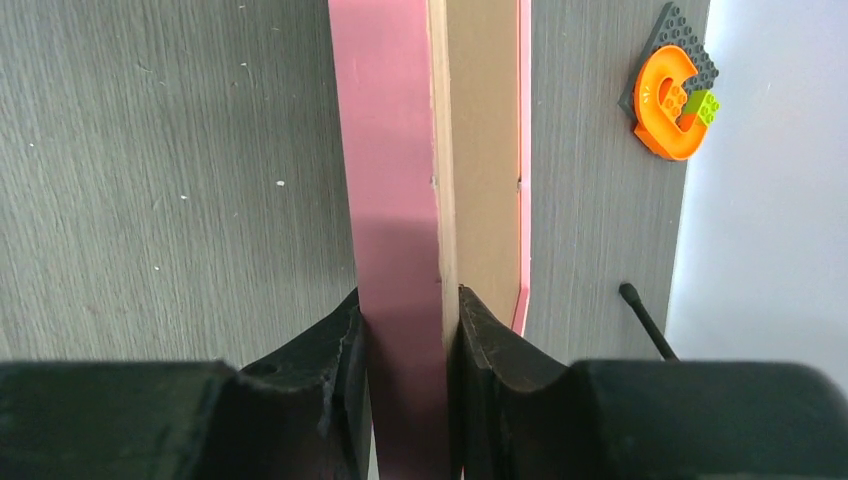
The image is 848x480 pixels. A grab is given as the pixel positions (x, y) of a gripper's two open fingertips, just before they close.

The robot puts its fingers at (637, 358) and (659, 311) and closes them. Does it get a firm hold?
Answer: Yes

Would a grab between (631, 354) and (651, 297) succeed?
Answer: No

